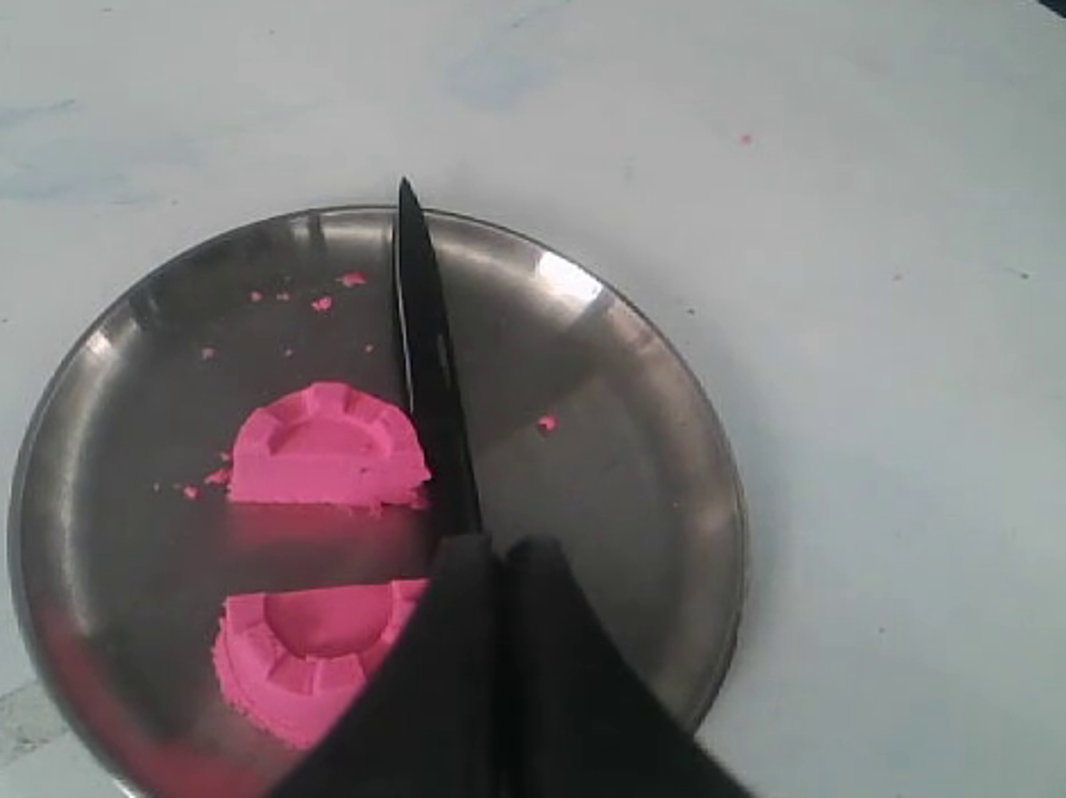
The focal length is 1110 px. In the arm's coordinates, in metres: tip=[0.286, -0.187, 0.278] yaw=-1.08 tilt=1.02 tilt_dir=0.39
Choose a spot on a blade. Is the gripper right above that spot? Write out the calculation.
Blade: at (429, 366)
Spot straight below the gripper: below the picture
Offset right in the picture ≈ 0.016 m
Offset up in the picture ≈ 0.212 m
Picture right, in the arm's axes = (cos(yaw), sin(yaw)) = (cos(-1.08), sin(-1.08)) = (0.471, -0.882)
Picture up, in the arm's axes = (-sin(yaw), cos(yaw)) = (0.882, 0.471)
Move = offset right · picture right + offset up · picture up = 0.016 · (0.471, -0.882) + 0.212 · (0.882, 0.471) = (0.195, 0.086) m
Target = tip + move = (0.286, -0.187) + (0.195, 0.086) = (0.481, -0.101) m
Distance to move = √(0.195² + 0.086²) = 0.213 m
Lined up (within 0.02 m)? 0.213 ≥ 0.02, so no
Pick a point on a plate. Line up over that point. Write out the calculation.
Plate: at (599, 450)
Spot straight below the gripper: below the picture
Offset right in the picture ≈ 0.085 m
Offset up in the picture ≈ 0.181 m
Picture right, in the arm's axes = (cos(yaw), sin(yaw)) = (cos(-1.08), sin(-1.08)) = (0.471, -0.882)
Picture up, in the arm's axes = (-sin(yaw), cos(yaw)) = (0.882, 0.471)
Move = offset right · picture right + offset up · picture up = 0.085 · (0.471, -0.882) + 0.181 · (0.882, 0.471) = (0.200, 0.010) m
Target = tip + move = (0.286, -0.187) + (0.200, 0.010) = (0.486, -0.177) m
Distance to move = √(0.200² + 0.010²) = 0.200 m
Already lined up (within 0.02 m)? 0.200 ≥ 0.02, so no
